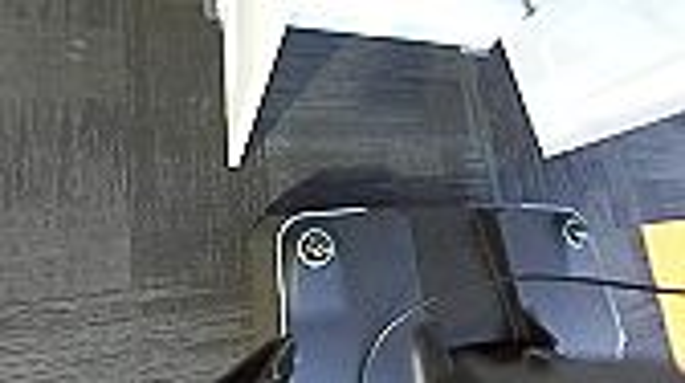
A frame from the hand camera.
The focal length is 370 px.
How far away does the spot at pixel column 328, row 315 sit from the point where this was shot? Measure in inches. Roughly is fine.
I'd say 20 in.
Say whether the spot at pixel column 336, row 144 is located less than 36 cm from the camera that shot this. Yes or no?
No
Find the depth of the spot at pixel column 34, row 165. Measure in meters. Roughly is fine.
Maybe 0.67 m.
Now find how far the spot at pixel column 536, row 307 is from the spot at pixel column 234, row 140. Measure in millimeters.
About 612 mm apart.
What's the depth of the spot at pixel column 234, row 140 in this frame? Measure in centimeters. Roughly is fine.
Somewhere near 65 cm.
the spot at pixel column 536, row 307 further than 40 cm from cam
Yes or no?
Yes
